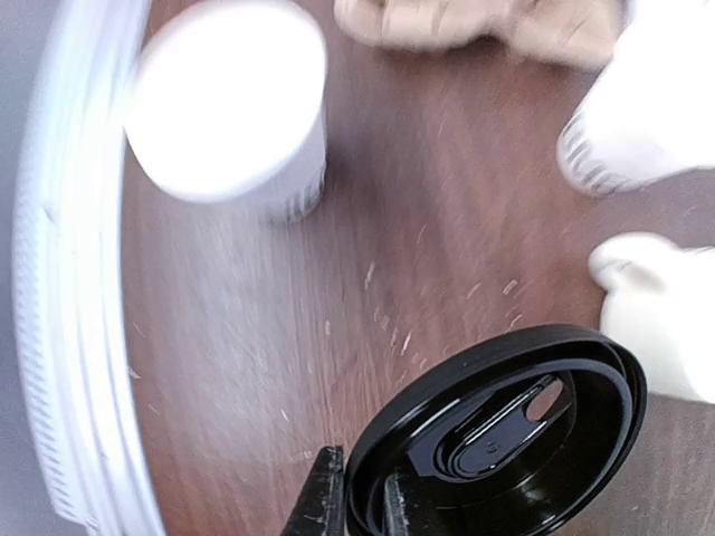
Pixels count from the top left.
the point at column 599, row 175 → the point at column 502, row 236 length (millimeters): 79
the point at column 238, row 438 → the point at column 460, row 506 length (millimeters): 181
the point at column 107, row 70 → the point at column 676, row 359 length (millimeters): 507
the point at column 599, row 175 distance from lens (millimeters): 204
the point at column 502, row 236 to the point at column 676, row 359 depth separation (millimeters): 91
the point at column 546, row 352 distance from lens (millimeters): 73
